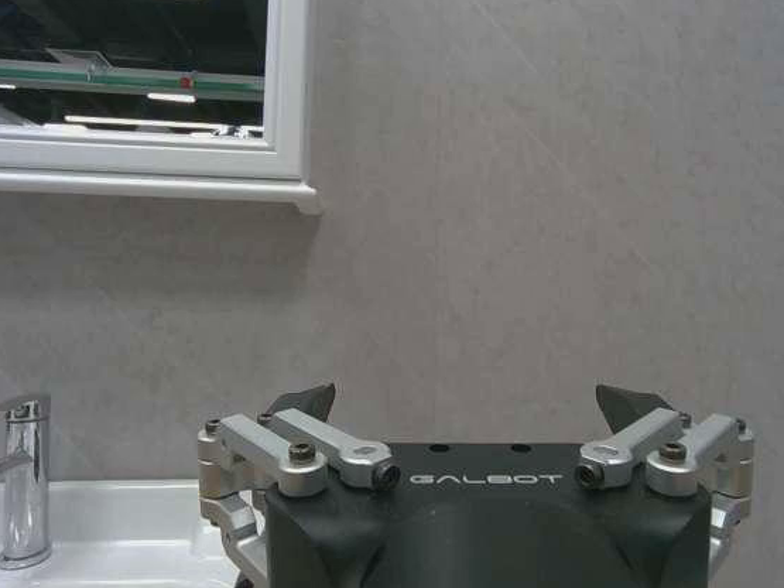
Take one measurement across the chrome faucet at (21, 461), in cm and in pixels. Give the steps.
Real size ≈ 19.3 cm
Edge pixels: (21, 399), (23, 567)
Size in pixels = √((23 - 21)² + (567 - 399)²) = 168 px
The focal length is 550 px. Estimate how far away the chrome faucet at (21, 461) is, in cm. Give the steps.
Distance from the camera = focal length · real size / size in pixels = 550 · 19.3 / 168 = 63.2 cm
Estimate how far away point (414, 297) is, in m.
0.79
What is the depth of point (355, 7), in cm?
80.2
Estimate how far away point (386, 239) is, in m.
0.79
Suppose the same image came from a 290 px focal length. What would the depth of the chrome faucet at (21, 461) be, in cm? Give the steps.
Distance from the camera = focal length · real size / size in pixels = 290 · 19.3 / 168 = 33.3 cm
